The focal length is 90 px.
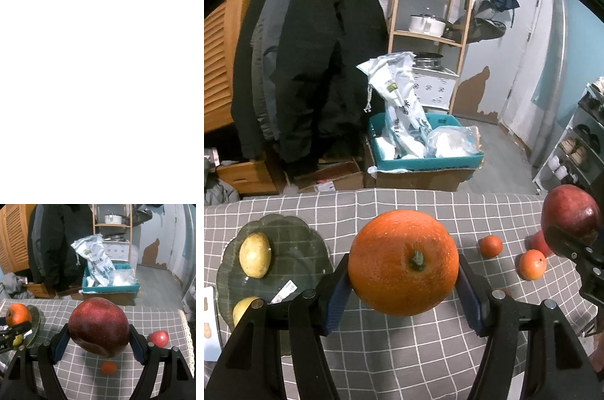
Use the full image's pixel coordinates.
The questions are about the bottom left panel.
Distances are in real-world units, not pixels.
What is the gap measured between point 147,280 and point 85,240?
1.035 meters

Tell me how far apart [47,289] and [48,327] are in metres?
0.670

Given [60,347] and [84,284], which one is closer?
[60,347]

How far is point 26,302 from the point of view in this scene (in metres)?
0.436

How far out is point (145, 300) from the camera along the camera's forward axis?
0.906 m

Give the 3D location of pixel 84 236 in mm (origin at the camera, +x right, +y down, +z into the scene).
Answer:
(-94, -459, 529)

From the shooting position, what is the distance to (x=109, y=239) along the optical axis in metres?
0.667

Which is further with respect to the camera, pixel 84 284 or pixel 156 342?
pixel 84 284

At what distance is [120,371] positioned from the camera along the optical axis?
229mm

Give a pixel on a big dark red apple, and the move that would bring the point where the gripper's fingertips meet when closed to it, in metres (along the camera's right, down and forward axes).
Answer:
(99, 329), offset (-0.001, -0.012, -0.052)

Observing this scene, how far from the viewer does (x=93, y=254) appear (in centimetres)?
51.9

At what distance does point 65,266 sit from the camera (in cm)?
63.9

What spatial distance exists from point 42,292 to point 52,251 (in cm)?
56.7

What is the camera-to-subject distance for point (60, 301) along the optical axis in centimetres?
41.7

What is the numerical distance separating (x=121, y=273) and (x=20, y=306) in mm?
529

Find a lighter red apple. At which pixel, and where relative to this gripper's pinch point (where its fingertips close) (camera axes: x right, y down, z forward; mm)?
(159, 338), offset (188, 79, 100)

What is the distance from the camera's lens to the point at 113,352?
8.4 centimetres

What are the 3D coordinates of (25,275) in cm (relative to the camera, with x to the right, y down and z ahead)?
(-89.9, -32.2, 86.2)

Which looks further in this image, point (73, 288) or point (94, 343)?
point (73, 288)
